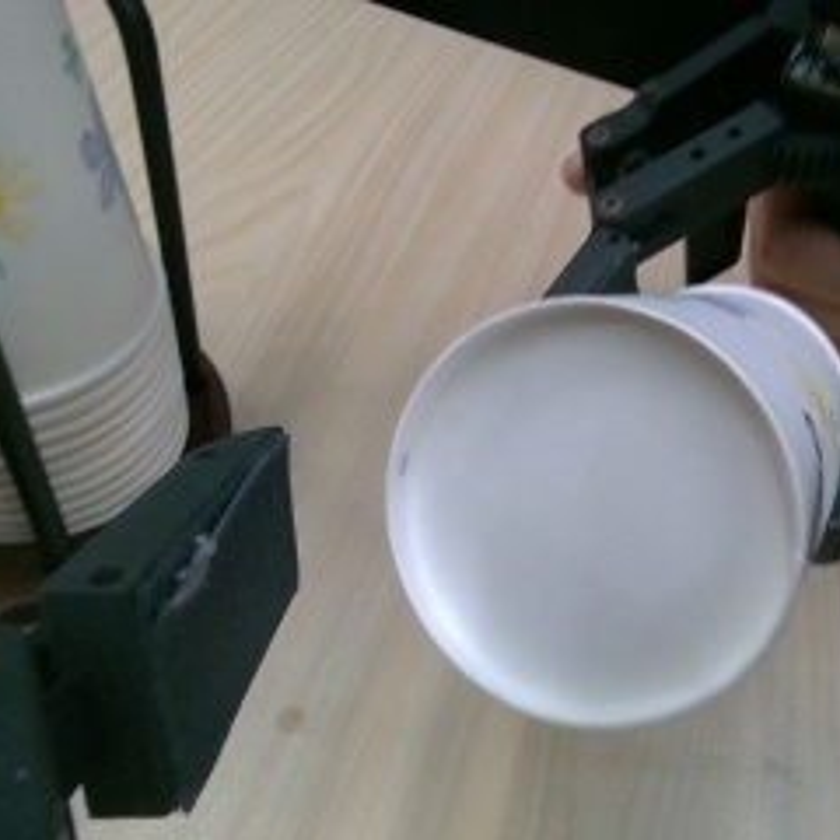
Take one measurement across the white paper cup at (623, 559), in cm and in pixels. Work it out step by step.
Physical span: about 5.2 cm
Edges: (623, 299), (623, 726)
Span in the image = 726 - 299 = 427 px
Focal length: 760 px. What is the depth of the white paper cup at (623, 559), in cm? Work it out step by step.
Depth = focal length * physical span / span in the image = 760 * 5.2 / 427 = 9.3 cm
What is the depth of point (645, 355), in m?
0.090
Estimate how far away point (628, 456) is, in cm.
9.3
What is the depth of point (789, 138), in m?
0.173
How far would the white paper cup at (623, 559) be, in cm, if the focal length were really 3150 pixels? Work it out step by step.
Depth = focal length * physical span / span in the image = 3150 * 5.2 / 427 = 38.4 cm
